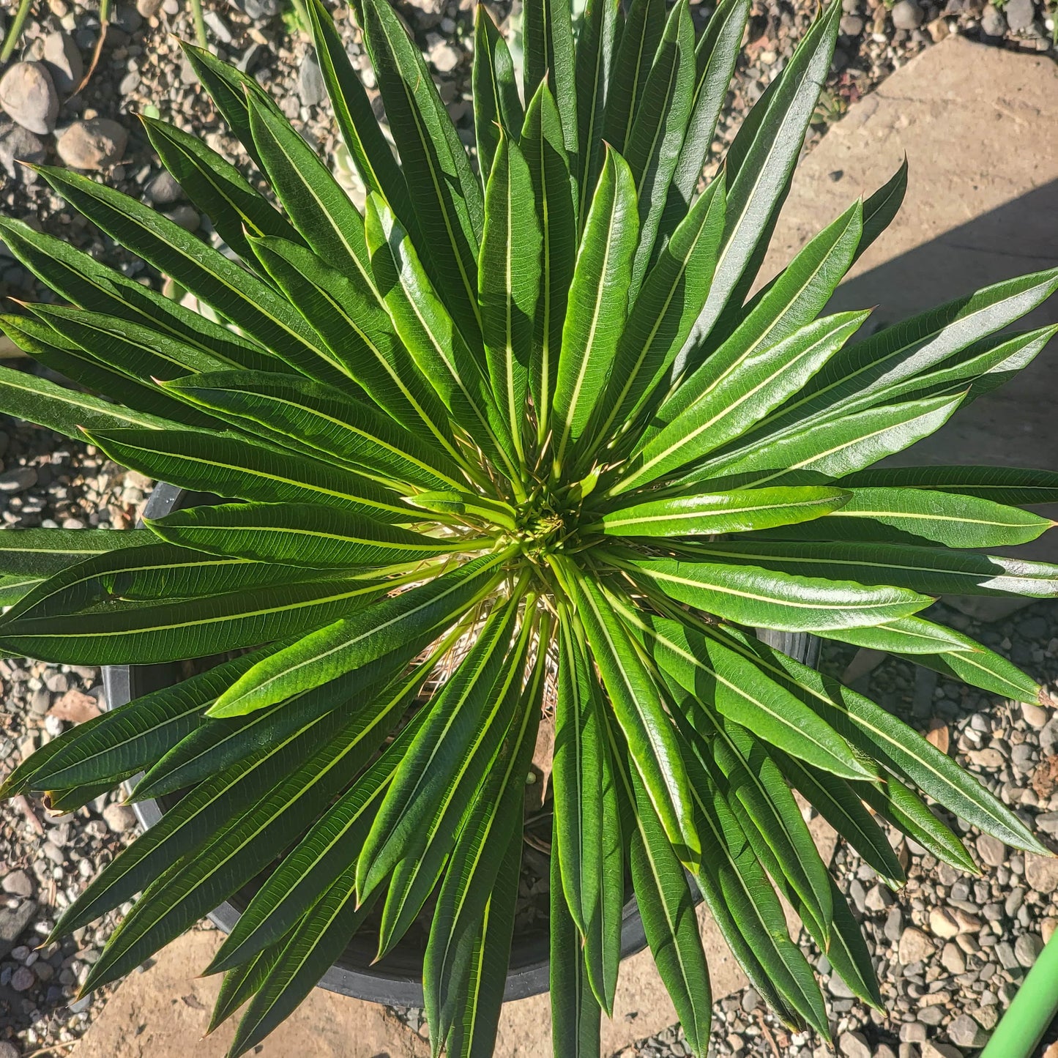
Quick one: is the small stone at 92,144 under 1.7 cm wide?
no
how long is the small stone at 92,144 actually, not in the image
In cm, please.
Lengthwise, the small stone at 92,144 comes in at around 5.8 cm.
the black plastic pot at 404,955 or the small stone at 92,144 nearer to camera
Of the two, the black plastic pot at 404,955 and the small stone at 92,144, the one nearest the camera is the black plastic pot.
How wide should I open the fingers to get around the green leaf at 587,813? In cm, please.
The breadth of the green leaf at 587,813 is about 3.2 cm.
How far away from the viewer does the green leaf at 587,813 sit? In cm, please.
In this image, the depth of the green leaf at 587,813 is roughly 70.9 cm.
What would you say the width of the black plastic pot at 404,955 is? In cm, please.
The real-world width of the black plastic pot at 404,955 is close to 34.8 cm.
